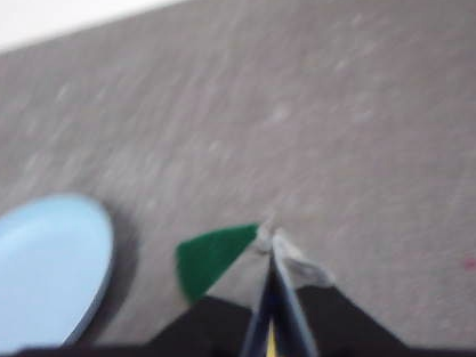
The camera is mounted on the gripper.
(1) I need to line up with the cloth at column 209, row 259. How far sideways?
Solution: Estimate: 4.5 centimetres to the left.
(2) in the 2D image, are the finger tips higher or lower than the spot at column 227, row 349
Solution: The finger tips are higher in the 2D image.
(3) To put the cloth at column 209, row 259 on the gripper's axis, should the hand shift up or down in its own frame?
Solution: Shift down.
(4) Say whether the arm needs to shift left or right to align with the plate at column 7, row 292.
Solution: Looks like left.
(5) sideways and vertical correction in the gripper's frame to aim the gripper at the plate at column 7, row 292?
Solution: Move 24.0 centimetres to the left and 22.0 centimetres down.
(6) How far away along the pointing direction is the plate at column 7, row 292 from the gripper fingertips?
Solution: 27.5 centimetres along the approach axis.
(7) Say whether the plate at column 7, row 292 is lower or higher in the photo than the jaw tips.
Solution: In the photo, the plate at column 7, row 292 appears lower than the jaw tips.
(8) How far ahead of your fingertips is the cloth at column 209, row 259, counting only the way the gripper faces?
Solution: That'd be 20.2 centimetres.
